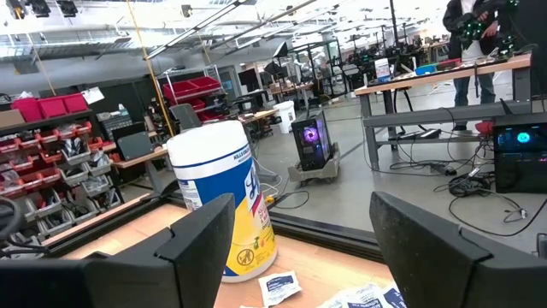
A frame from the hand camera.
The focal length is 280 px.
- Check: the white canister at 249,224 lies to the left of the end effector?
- Yep.
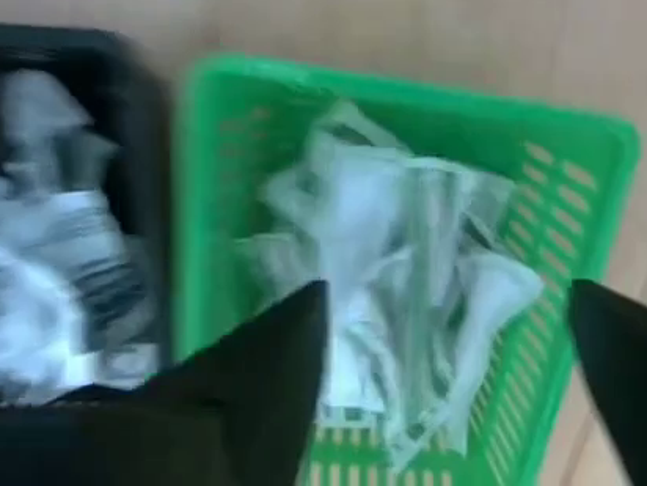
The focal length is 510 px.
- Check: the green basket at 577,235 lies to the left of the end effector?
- Nope.
